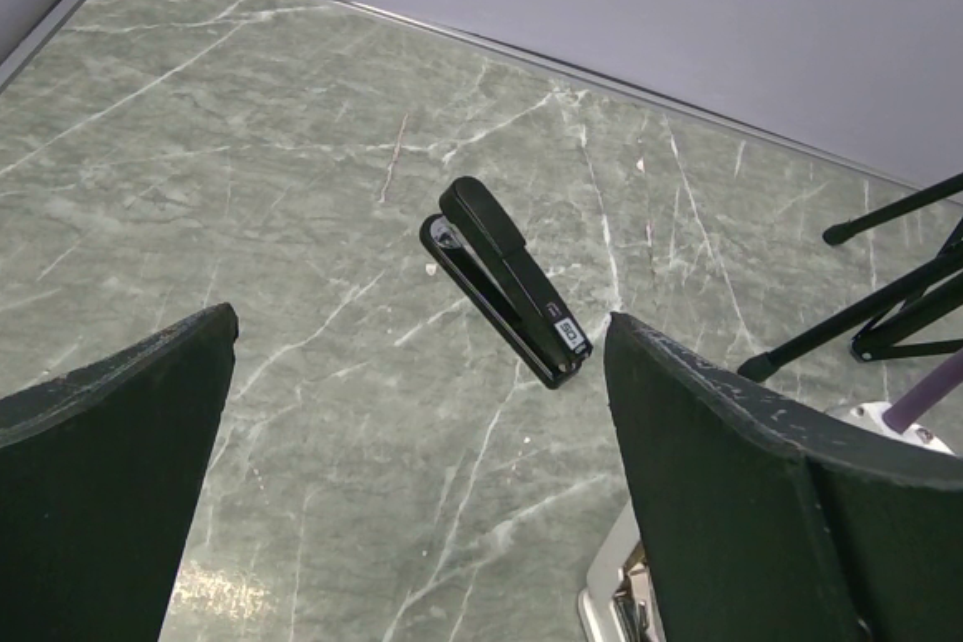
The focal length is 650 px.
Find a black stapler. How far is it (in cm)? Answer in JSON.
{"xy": [473, 239], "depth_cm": 43.9}
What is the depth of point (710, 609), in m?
0.09
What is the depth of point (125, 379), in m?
0.10
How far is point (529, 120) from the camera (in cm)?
59.7
